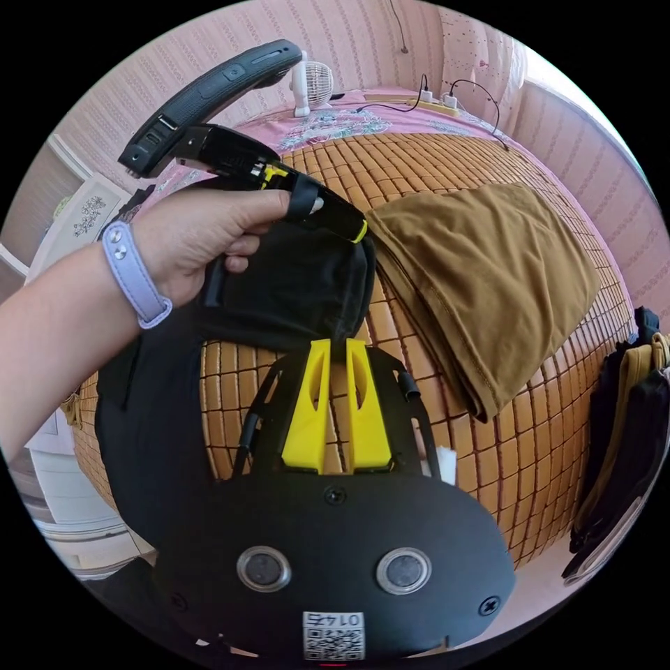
In this photo, of pixel column 497, row 438 and pixel column 299, row 260, the more distant one is pixel column 299, row 260.
Between pixel column 459, row 237 and pixel column 469, row 343, the greater distance from the camera belongs to pixel column 459, row 237.
Pixel column 176, row 431 is at a depth of 20 cm.
The depth at pixel column 232, row 440 is 18 cm.
Going straight from pixel column 276, row 448 to pixel column 497, row 438 covers 20 cm.
Seen from the camera, pixel column 276, row 448 lies at a depth of 6 cm.
Straight-line distance, pixel column 299, row 260 to pixel column 459, row 237: 18 cm.
The segment joining pixel column 176, row 431 and pixel column 469, row 343 has a length of 36 cm.
